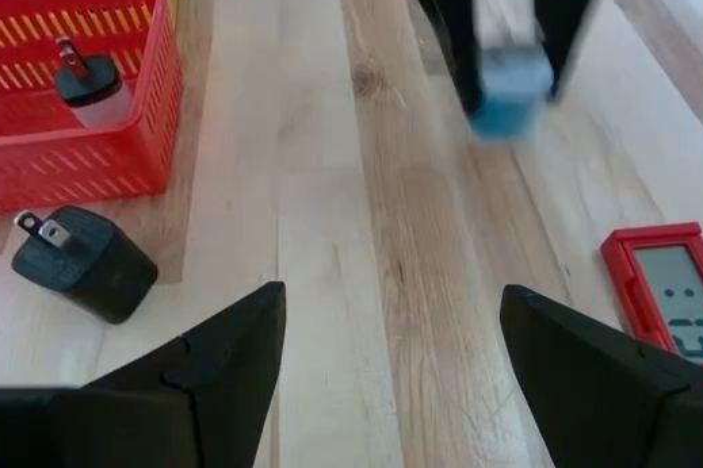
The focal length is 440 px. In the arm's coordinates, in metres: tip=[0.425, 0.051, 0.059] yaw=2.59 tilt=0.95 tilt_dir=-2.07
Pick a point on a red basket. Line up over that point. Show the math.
Red basket: pixel (11, 157)
Going straight down, the gripper lands at: (396, 379)
Offset right in the picture ≈ -0.162 m
Offset up in the picture ≈ 0.084 m
Picture right, in the arm's axes = (cos(yaw), sin(yaw)) = (cos(2.59), sin(2.59)) = (-0.852, 0.524)
Picture up, in the arm's axes = (-sin(yaw), cos(yaw)) = (-0.524, -0.852)
Move = offset right * picture right + offset up * picture up = -0.162 * (-0.852, 0.524) + 0.084 * (-0.524, -0.852) = (0.094, -0.156) m
Goal = tip + move = (0.425, 0.051) + (0.094, -0.156) = (0.519, -0.105) m
Length of the move = sqrt(0.094^2 + (-0.156)^2) = 0.182 m
Lined up to begin with (within 0.02 m)? 0.182 >= 0.02, so no
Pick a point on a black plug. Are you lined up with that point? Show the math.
Black plug: pixel (77, 257)
Going straight down, the gripper lands at: (396, 379)
Offset right in the picture ≈ -0.116 m
Offset up in the picture ≈ 0.034 m
Picture right, in the arm's axes = (cos(yaw), sin(yaw)) = (cos(2.59), sin(2.59)) = (-0.852, 0.524)
Picture up, in the arm's axes = (-sin(yaw), cos(yaw)) = (-0.524, -0.852)
Move = offset right * picture right + offset up * picture up = -0.116 * (-0.852, 0.524) + 0.034 * (-0.524, -0.852) = (0.081, -0.090) m
Goal = tip + move = (0.425, 0.051) + (0.081, -0.090) = (0.506, -0.039) m
Length of the move = sqrt(0.081^2 + (-0.090)^2) = 0.121 m
Lined up (within 0.02 m)? 0.121 >= 0.02, so no
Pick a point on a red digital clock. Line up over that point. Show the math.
Red digital clock: pixel (683, 310)
Going straight down, the gripper lands at: (396, 379)
Offset right in the picture ≈ 0.108 m
Offset up in the picture ≈ 0.019 m
Picture right, in the arm's axes = (cos(yaw), sin(yaw)) = (cos(2.59), sin(2.59)) = (-0.852, 0.524)
Picture up, in the arm's axes = (-sin(yaw), cos(yaw)) = (-0.524, -0.852)
Move = offset right * picture right + offset up * picture up = 0.108 * (-0.852, 0.524) + 0.019 * (-0.524, -0.852) = (-0.102, 0.040) m
Goal = tip + move = (0.425, 0.051) + (-0.102, 0.040) = (0.323, 0.091) m
Length of the move = sqrt((-0.102)^2 + 0.040^2) = 0.110 m
Lined up to begin with (within 0.02 m)? 0.110 >= 0.02, so no
